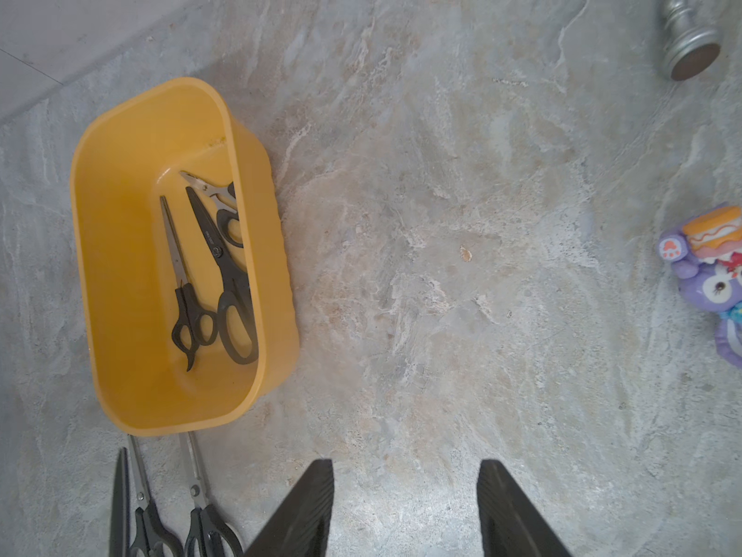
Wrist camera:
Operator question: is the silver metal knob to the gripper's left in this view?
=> No.
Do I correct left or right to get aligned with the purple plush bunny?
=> Right.
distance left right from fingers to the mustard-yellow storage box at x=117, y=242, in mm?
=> 269 mm to the left.
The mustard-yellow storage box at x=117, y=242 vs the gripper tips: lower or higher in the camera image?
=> Higher.
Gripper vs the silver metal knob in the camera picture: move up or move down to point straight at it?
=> Up.
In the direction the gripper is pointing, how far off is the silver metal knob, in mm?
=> 173 mm.
